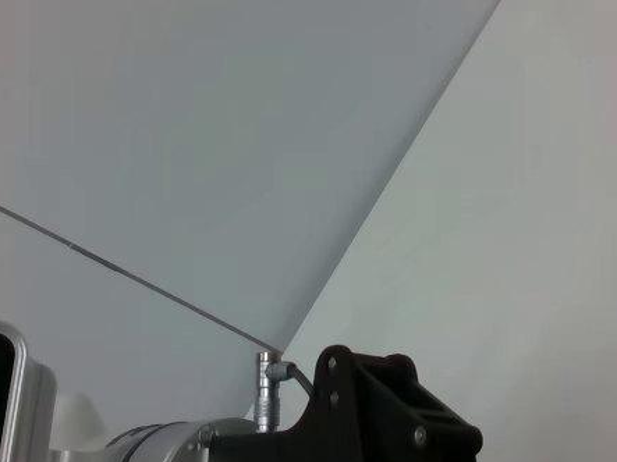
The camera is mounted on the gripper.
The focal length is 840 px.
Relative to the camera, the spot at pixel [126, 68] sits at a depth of 676 mm.
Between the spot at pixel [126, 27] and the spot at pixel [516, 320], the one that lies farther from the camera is the spot at pixel [126, 27].
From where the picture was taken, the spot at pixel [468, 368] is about 547 mm away.
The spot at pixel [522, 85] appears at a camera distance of 662 mm.
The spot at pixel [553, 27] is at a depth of 668 mm.
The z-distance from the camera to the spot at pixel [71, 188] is 684 mm.
